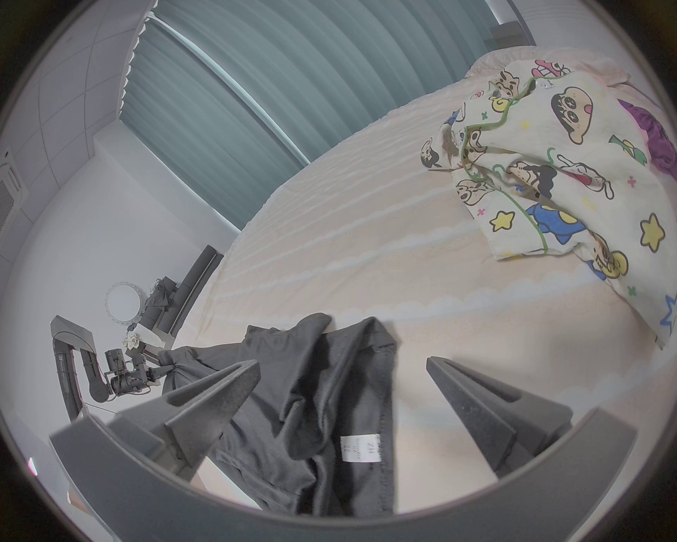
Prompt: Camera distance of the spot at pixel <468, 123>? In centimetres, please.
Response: About 12.6 centimetres

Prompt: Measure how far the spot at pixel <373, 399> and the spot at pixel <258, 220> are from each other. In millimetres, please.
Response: About 1025 millimetres

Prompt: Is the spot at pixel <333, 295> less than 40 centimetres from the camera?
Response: Yes

